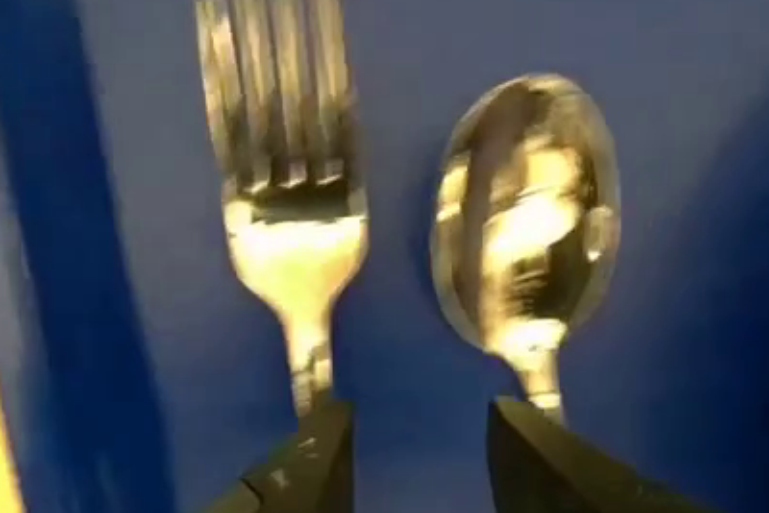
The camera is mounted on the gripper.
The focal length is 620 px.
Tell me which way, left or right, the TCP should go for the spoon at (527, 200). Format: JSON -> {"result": "right"}
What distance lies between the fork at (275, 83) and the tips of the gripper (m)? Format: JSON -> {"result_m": 0.070}
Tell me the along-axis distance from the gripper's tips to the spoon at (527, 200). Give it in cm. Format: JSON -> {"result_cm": 2.1}
